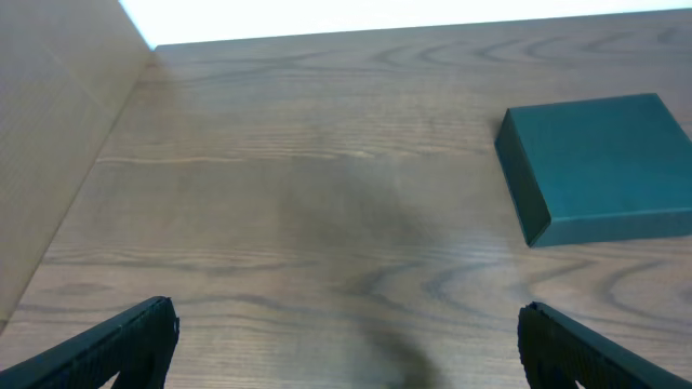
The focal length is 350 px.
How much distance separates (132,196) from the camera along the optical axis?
0.590 meters

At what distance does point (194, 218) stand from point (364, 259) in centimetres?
27.9

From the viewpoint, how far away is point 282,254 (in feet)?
1.655

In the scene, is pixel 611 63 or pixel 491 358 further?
pixel 611 63

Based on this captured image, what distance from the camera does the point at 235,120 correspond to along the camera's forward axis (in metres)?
0.659

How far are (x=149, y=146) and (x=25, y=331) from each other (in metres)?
0.334

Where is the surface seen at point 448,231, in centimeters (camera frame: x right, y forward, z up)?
(14.0, 49.4, -5.2)

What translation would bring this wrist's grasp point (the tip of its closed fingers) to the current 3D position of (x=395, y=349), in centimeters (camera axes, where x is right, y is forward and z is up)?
(5.7, 32.7, -15.3)

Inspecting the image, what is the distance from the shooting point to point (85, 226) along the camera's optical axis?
56.8cm

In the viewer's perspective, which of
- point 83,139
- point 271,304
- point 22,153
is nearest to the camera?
point 271,304

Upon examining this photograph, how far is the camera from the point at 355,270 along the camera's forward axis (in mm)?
479

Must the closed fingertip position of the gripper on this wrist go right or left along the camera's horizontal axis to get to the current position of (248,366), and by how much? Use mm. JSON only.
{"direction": "left", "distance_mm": 123}

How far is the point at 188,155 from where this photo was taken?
2.051 ft

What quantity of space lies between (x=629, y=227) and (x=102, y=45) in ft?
2.975

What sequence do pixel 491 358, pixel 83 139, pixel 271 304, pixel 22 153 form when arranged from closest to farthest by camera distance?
pixel 491 358
pixel 271 304
pixel 22 153
pixel 83 139

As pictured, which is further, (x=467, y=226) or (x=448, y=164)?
(x=448, y=164)

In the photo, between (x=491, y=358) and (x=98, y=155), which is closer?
(x=491, y=358)

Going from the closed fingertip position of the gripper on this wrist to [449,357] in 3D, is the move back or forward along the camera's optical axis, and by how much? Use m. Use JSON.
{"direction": "forward", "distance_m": 0.316}

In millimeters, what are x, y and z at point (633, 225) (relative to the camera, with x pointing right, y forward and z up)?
(339, 414, -36)

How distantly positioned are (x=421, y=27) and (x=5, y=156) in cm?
74.7

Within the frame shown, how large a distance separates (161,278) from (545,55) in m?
0.762

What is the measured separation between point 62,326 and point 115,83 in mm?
461

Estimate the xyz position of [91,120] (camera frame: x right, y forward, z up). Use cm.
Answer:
(-47.0, 63.4, 13.6)

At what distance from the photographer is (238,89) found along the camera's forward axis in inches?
27.76

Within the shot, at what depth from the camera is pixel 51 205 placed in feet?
1.815

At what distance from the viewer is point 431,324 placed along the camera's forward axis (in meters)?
0.432

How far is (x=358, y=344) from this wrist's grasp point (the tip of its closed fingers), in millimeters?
366
